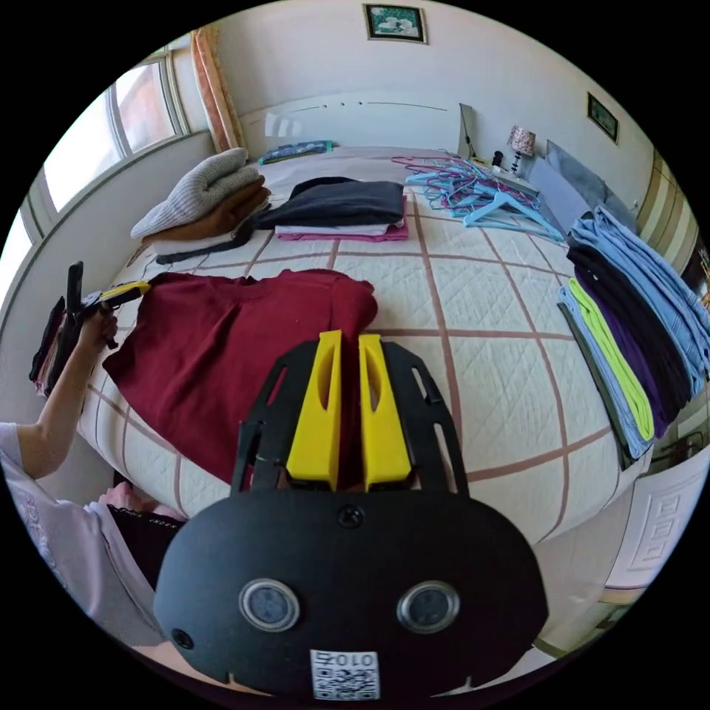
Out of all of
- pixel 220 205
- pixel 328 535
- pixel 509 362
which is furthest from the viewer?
pixel 220 205

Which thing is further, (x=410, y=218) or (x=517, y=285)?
(x=410, y=218)

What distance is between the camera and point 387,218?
0.311m

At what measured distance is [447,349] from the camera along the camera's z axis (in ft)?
0.833

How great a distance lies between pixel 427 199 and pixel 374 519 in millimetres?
719

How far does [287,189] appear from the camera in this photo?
571 millimetres

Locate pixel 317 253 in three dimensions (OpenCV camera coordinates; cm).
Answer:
(-6.9, -21.0, 36.5)

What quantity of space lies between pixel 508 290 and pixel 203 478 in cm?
55.5

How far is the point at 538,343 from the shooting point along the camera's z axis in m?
0.248

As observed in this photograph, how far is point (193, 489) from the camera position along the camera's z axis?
0.610 ft

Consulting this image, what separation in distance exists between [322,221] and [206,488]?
46.8 cm

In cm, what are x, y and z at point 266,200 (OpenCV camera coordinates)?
(-25.5, -47.2, 46.5)

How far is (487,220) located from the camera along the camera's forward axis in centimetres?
41.8

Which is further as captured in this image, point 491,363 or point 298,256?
point 298,256

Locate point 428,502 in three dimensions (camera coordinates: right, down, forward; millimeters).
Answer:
(21, 38, 47)

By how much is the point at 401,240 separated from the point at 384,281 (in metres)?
0.138

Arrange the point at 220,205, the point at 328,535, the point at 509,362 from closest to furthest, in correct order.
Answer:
the point at 328,535, the point at 509,362, the point at 220,205

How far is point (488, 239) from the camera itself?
0.378 meters

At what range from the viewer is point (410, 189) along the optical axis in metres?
0.523

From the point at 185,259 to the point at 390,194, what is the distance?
0.558m

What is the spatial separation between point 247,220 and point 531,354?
66.0 cm

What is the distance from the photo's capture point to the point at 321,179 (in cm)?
43.5

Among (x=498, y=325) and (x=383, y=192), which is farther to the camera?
(x=383, y=192)
